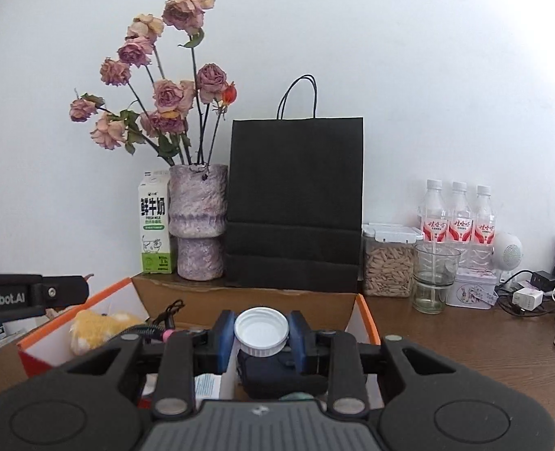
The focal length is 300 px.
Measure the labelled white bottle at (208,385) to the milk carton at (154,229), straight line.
around 51.5 centimetres
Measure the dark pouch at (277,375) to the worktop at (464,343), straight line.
around 31.5 centimetres
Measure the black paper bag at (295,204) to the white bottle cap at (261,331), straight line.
around 44.2 centimetres
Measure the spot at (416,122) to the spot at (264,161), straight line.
around 34.4 centimetres
